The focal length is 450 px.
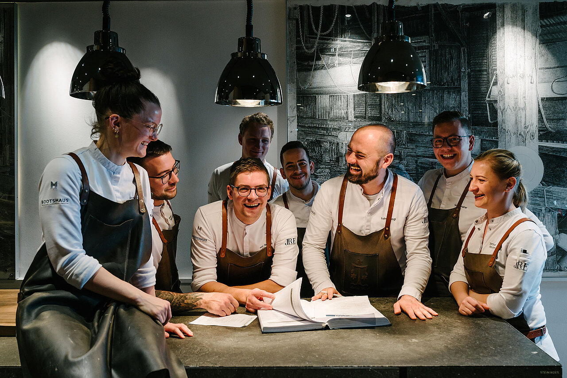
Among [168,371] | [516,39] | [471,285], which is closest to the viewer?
[168,371]

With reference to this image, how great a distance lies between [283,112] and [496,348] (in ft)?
8.72

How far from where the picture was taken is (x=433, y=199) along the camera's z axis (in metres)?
3.00

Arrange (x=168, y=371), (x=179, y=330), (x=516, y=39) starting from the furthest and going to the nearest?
(x=516, y=39), (x=179, y=330), (x=168, y=371)

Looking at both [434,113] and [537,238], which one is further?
[434,113]

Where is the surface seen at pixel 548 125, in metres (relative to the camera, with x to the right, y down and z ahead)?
(2.20, -0.52, 3.73)

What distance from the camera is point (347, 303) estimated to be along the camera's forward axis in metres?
2.12

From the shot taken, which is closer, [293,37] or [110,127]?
[110,127]

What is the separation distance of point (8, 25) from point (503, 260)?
13.9 feet

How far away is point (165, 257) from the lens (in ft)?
8.21

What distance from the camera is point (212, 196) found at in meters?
3.67

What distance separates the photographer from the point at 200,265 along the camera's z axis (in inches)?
97.3

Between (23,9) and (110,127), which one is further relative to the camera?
(23,9)

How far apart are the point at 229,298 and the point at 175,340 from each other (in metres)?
0.38

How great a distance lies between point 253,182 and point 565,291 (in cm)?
297

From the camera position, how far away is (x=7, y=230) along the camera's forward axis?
3.97 m

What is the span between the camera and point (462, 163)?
2934 millimetres

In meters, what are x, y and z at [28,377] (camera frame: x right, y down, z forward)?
(-0.74, 0.54, 1.30)

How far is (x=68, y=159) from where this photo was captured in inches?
57.1

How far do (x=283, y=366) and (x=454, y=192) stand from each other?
6.17 ft

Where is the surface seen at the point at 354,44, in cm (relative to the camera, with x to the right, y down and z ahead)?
(60, -123, 382)

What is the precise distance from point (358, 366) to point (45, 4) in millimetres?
4066

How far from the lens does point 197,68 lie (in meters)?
3.97
